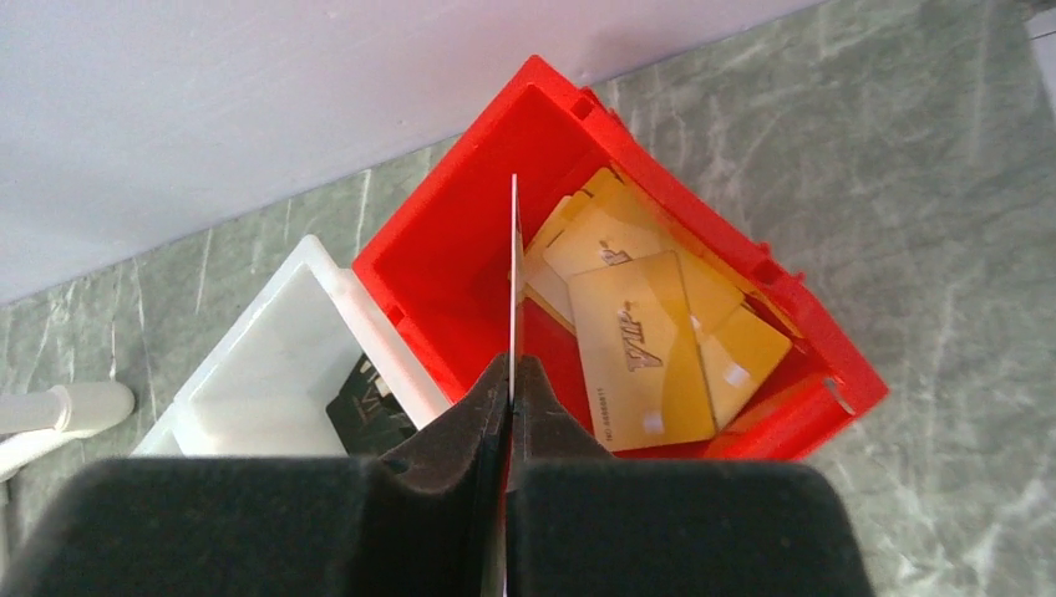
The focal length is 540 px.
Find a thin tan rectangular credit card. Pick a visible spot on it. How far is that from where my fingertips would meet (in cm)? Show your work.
Where the fingertips would meet: at (516, 364), depth ≈ 14.9 cm
Thin tan rectangular credit card: at (643, 372), depth ≈ 24.9 cm
Ahead = object depth - fingertip depth = 24.9 - 14.9 = 10.0 cm
Right of the fingertips ≈ 5.4 cm
Down from the fingertips ≈ 1.7 cm
Total distance = sqrt(ahead^2 + right^2 + down^2) = sqrt(10.0^2 + 5.4^2 + 1.7^2) = 11.5 cm
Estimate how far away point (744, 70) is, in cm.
25.4
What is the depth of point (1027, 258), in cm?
20.5
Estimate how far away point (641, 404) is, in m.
0.248
